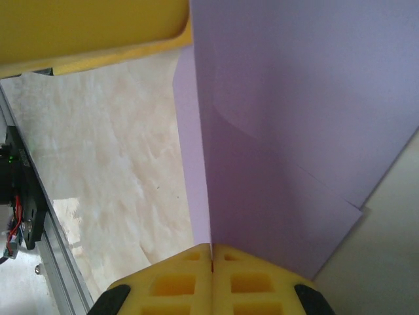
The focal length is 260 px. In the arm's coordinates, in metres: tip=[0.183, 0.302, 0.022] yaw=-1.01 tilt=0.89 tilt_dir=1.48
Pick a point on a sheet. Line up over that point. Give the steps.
Sheet: at (295, 98)
Where the gripper would land: (232, 250)
Offset right in the picture ≈ 0.028 m
Offset up in the picture ≈ 0.056 m
Picture right, in the arm's axes = (cos(yaw), sin(yaw)) = (cos(-1.01), sin(-1.01)) = (0.532, -0.847)
Picture up, in the arm's axes = (-sin(yaw), cos(yaw)) = (0.847, 0.532)
Move = offset right × picture right + offset up × picture up = 0.028 × (0.532, -0.847) + 0.056 × (0.847, 0.532) = (0.062, 0.006) m
Goal = tip + move = (0.183, 0.302) + (0.062, 0.006) = (0.245, 0.308) m
Distance to move = √(0.062² + 0.006²) = 0.062 m
Lined up before the move (within 0.02 m)? 0.062 ≥ 0.02, so no
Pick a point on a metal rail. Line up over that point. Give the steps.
Metal rail: at (56, 263)
Where the gripper would land: (232, 250)
Offset right in the picture ≈ -0.225 m
Offset up in the picture ≈ -0.059 m
Picture right, in the arm's axes = (cos(yaw), sin(yaw)) = (cos(-1.01), sin(-1.01)) = (0.532, -0.847)
Picture up, in the arm's axes = (-sin(yaw), cos(yaw)) = (0.847, 0.532)
Move = offset right × picture right + offset up × picture up = -0.225 × (0.532, -0.847) + (-0.059) × (0.847, 0.532) = (-0.170, 0.159) m
Goal = tip + move = (0.183, 0.302) + (-0.170, 0.159) = (0.013, 0.461) m
Distance to move = √((-0.170)² + 0.159²) = 0.233 m
Lined up before the move (within 0.02 m)? 0.233 ≥ 0.02, so no
